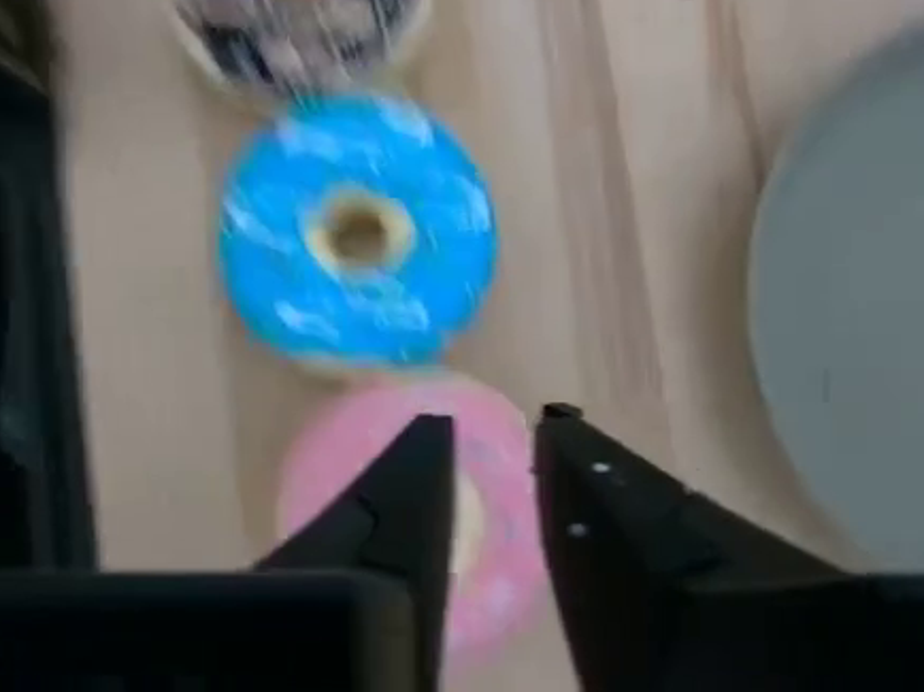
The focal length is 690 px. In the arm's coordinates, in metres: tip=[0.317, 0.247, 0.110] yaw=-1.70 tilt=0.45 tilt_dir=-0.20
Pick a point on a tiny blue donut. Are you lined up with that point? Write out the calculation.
Tiny blue donut: pixel (354, 211)
Where the gripper would land: (447, 398)
Error right in the picture ≈ -0.029 m
Error up in the picture ≈ 0.056 m
Picture right, in the arm's axes = (cos(yaw), sin(yaw)) = (cos(-1.70), sin(-1.70)) = (-0.129, -0.992)
Picture up, in the arm's axes = (-sin(yaw), cos(yaw)) = (0.992, -0.129)
Move = error right × picture right + error up × picture up = -0.029 × (-0.129, -0.992) + 0.056 × (0.992, -0.129) = (0.059, 0.022) m
Goal = tip + move = (0.317, 0.247) + (0.059, 0.022) = (0.376, 0.269) m
Distance to move = √(0.059² + 0.022²) = 0.063 m
Lined up (within 0.02 m)? 0.063 ≥ 0.02, so no
